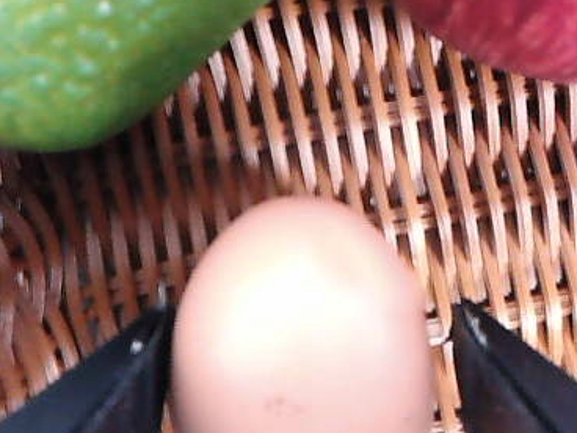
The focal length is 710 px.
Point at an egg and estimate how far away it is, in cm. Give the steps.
Location: (301, 369)
Edges: (173, 363), (430, 363)
Size in pixels = 430 - 173 = 257 px
Actual size ≈ 3.9 cm
Depth = focal length × actual size / size in pixels = 710 × 3.9 / 257 = 10.8 cm
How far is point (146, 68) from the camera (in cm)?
10.1
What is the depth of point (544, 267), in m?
0.139
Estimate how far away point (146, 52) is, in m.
0.098
